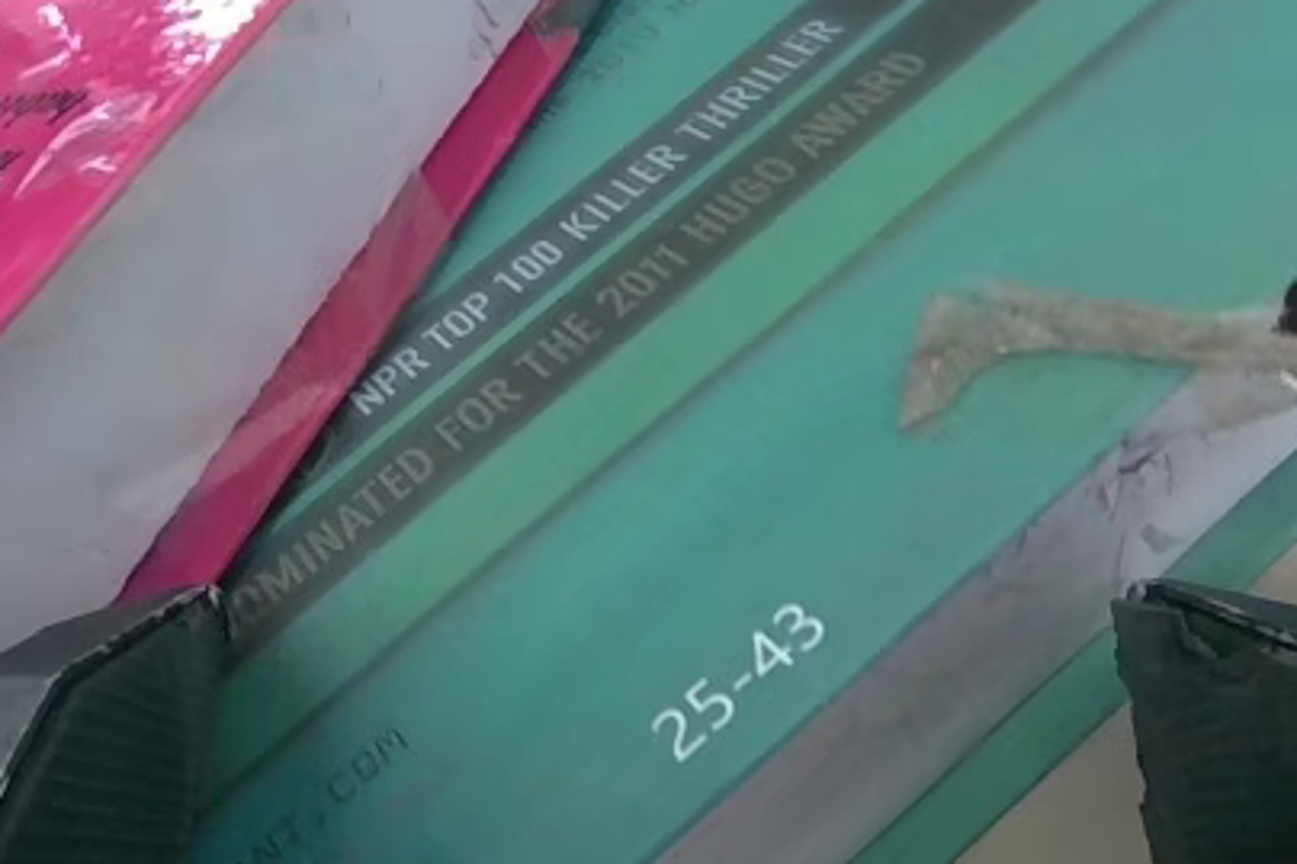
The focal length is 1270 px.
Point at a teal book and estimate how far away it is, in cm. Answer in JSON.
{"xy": [653, 656], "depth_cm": 9.2}
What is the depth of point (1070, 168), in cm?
10.5
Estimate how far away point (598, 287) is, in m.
0.120
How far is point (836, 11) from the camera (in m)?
0.132
